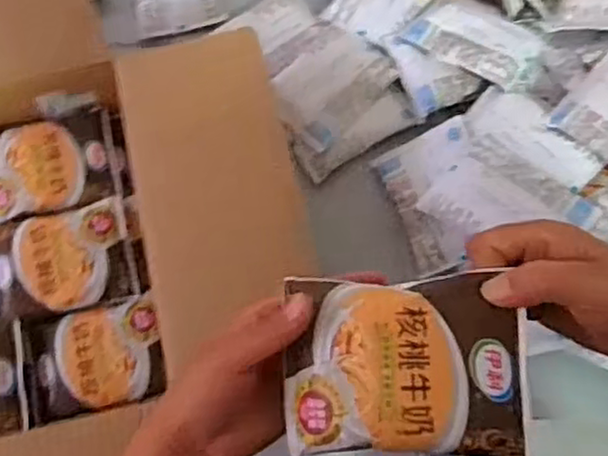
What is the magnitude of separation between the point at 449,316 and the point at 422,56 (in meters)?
0.418

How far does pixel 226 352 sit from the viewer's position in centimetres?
38.4

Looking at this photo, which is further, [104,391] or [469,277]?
[104,391]

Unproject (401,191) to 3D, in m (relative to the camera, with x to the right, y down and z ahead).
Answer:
(0.096, -0.036, 0.684)

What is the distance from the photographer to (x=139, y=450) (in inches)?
15.56

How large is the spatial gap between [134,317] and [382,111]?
0.320m

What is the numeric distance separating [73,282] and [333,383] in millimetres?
334

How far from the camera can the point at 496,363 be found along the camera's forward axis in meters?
0.364

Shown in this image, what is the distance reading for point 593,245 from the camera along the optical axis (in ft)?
1.200

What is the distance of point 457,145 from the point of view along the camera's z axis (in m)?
0.671

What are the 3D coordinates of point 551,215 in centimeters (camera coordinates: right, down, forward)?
(22.0, -1.2, 62.1)

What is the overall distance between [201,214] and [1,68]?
249 millimetres

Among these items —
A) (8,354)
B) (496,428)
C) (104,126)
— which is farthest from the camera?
(104,126)

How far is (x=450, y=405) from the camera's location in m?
0.361

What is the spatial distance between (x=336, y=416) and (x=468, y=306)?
93 millimetres

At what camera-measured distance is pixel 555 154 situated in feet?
2.152

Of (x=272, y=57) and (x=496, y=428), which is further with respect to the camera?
(x=272, y=57)

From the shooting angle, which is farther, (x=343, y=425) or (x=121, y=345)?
(x=121, y=345)

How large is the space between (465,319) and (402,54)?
41.9 cm

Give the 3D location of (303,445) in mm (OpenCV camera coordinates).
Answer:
(-1, 121, 391)

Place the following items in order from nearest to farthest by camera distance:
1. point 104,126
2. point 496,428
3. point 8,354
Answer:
1. point 496,428
2. point 8,354
3. point 104,126

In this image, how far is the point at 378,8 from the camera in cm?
74.2

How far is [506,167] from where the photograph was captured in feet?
2.124
